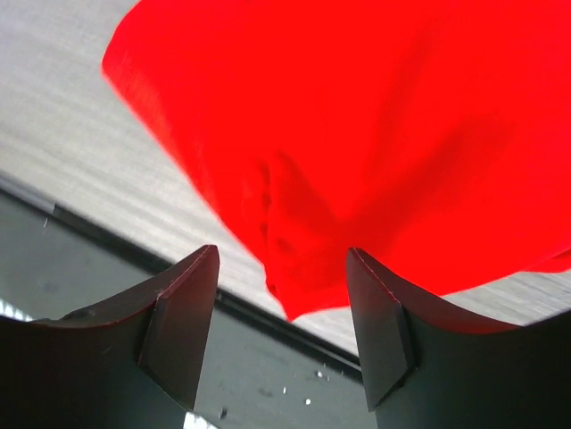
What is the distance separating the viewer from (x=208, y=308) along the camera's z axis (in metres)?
0.133

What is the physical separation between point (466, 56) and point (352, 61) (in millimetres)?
50

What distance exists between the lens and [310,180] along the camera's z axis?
187 mm

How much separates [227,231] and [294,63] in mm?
107

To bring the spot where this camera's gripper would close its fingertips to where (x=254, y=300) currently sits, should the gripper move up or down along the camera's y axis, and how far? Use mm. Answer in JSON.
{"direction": "down", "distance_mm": 40}

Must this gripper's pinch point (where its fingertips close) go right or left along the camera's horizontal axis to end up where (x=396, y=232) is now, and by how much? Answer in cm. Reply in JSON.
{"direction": "right", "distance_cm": 6.0}

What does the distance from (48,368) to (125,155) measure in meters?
0.198

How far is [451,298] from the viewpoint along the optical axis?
19.5 cm

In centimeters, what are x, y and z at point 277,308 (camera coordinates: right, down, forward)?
(-0.6, 6.2, 23.0)

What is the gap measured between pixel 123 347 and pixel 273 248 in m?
0.133

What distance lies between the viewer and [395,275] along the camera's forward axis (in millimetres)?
110

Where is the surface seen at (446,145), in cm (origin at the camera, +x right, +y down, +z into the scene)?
(7.6, -3.3, 16.6)

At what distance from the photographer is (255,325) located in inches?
9.43

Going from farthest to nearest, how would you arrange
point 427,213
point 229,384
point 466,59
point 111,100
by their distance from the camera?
point 229,384
point 111,100
point 427,213
point 466,59

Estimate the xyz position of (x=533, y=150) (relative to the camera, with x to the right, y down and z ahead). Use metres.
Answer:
(0.114, -0.029, 0.159)

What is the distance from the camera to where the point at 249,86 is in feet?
0.602

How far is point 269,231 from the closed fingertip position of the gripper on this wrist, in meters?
0.047

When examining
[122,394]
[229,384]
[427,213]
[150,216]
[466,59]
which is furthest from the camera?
[229,384]

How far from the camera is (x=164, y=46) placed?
18.5 centimetres

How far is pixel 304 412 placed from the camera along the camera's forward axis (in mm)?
251

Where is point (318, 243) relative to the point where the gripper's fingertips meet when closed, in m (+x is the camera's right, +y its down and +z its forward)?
(0.020, -0.002, 0.043)

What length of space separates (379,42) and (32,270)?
0.997 ft

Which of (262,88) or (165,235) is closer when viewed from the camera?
(262,88)

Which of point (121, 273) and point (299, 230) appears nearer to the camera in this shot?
point (299, 230)

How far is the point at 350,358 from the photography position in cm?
22.8

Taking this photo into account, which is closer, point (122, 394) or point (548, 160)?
point (122, 394)

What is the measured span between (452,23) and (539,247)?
11.0cm
